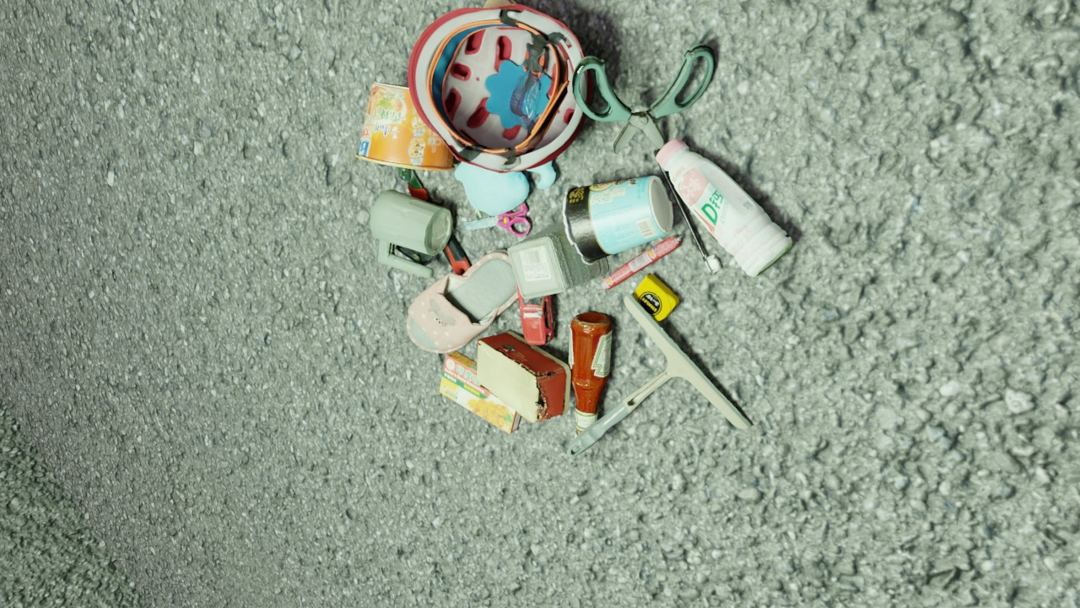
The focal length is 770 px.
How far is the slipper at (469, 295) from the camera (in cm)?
124.7
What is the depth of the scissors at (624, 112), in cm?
93.9
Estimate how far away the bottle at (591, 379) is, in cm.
115.6
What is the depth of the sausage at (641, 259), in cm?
107.3
